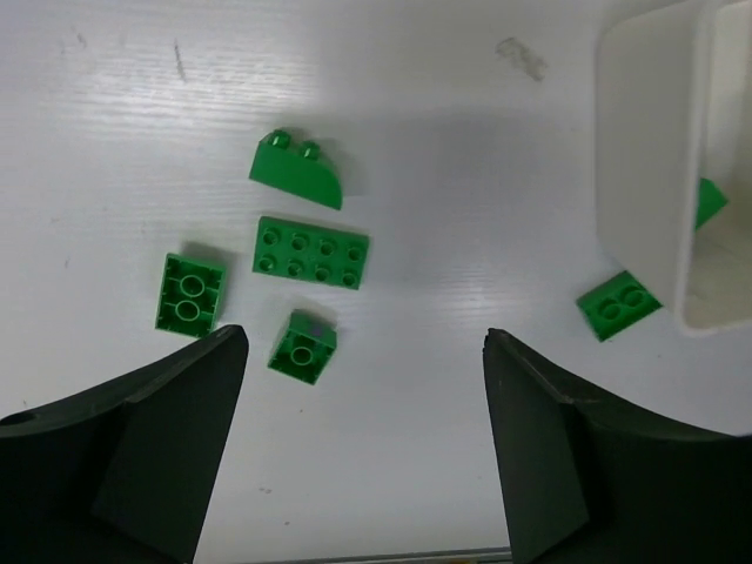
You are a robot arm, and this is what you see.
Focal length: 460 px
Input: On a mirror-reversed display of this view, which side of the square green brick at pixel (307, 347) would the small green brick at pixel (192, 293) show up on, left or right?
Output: right
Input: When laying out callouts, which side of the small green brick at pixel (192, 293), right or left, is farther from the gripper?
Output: left
